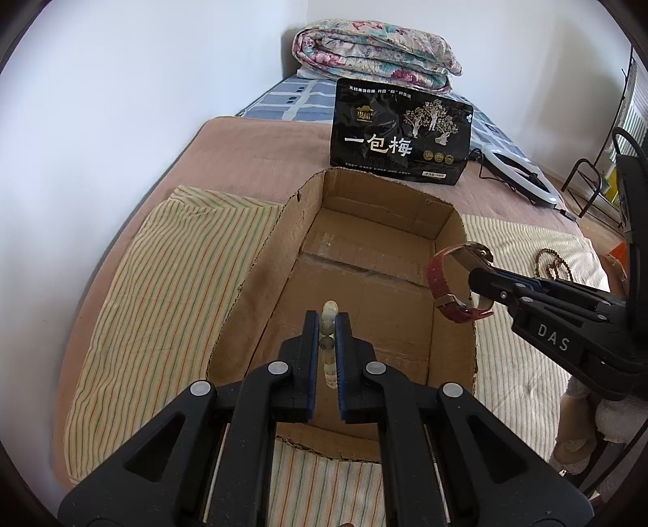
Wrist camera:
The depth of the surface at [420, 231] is 294 millimetres.
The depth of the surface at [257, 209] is 308 millimetres.
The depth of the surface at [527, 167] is 513 millimetres.
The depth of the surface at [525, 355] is 206 millimetres.
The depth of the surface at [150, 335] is 195 millimetres.
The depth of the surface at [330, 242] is 278 millimetres.
